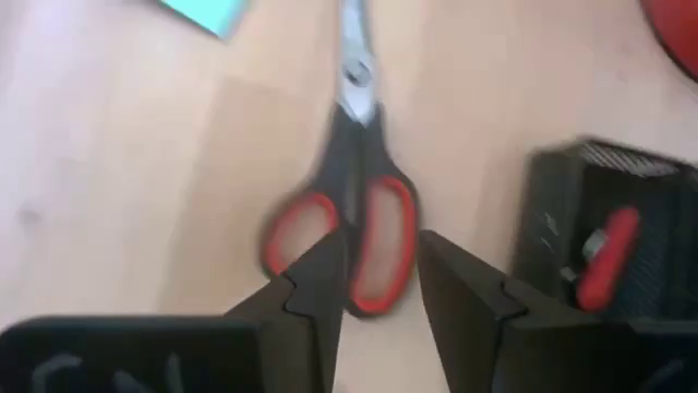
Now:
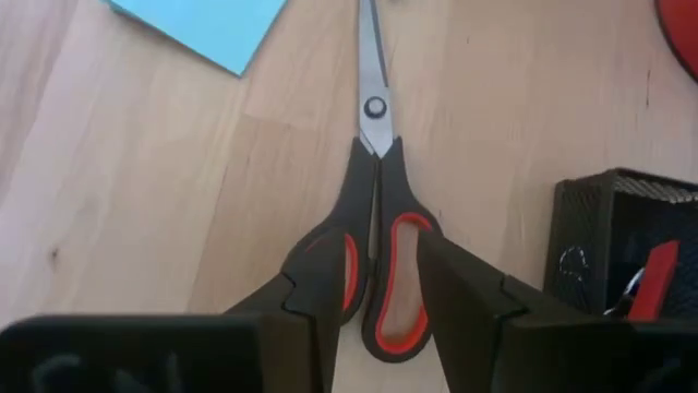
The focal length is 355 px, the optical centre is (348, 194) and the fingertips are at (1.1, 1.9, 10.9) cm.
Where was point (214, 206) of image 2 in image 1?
[194, 166]
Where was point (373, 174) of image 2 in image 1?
[355, 140]
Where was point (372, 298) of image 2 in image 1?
[351, 261]
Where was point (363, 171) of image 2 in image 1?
[344, 136]
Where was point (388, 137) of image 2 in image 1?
[370, 103]
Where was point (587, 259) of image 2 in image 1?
[556, 224]
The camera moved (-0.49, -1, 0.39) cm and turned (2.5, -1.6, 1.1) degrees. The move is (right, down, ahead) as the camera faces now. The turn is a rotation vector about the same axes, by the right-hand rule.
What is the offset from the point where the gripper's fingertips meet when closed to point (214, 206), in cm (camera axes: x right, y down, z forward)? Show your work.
Same point in image 1: (194, 166)
Lens distortion: small
With the camera's turn undone = (194, 166) rotated by (-2.5, 1.6, -1.1) degrees = (206, 185)
Shift in y = 185 - 206 = -21 px
Pixels from centre = 185 - 194 = -9 px
Depth = (focal length × move down - pixels from centre × move ahead) / shift = (355 × (-1) - (-9) × 0.39) / (-21) = (-355 - (-3.51)) / (-21) = -351.49 / (-21) = 16.7 cm
Right of the camera = (x - centre x) × depth / focal length = (214 - 348) × 16.7 / 355 = -6.3 cm
Down from the camera = (y - centre y) × depth / focal length = (206 - 194) × 16.7 / 355 = 0.6 cm
Offset = (right, down, depth) - fingertips = (-6.3, 0.6, 16.7) - (1.1, 1.9, 10.9) = (-7.4, -1.3, 5.8) cm
Between the fingers? no
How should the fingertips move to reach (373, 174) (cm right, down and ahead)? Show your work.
Same point in image 1: (355, 140)
Lens distortion: small
With the camera's turn undone = (355, 140) rotated by (-2.5, 1.6, -1.1) degrees = (364, 155)
Shift in y = 155 - 174 = -19 px
Pixels from centre = 155 - 194 = -39 px
Depth = (focal length × move down - pixels from centre × move ahead) / shift = (355 × (-1) - (-39) × 0.39) / (-19) = (-355 - (-15.21)) / (-19) = -339.79 / (-19) = 17.9 cm
Right of the camera = (x - centre x) × depth / focal length = (373 - 348) × 17.9 / 355 = 1.3 cm
Down from the camera = (y - centre y) × depth / focal length = (174 - 194) × 17.9 / 355 = -1.0 cm
Offset = (right, down, depth) - fingertips = (1.3, -1.0, 17.9) - (1.1, 1.9, 10.9) = (0.2, -2.9, 7.0) cm
Between the fingers? no
